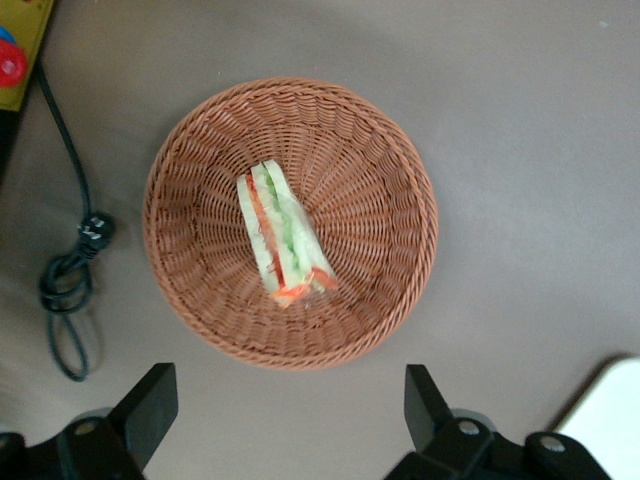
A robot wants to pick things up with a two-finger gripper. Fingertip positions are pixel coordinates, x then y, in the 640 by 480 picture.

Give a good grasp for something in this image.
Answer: [[246, 266], [324, 237]]

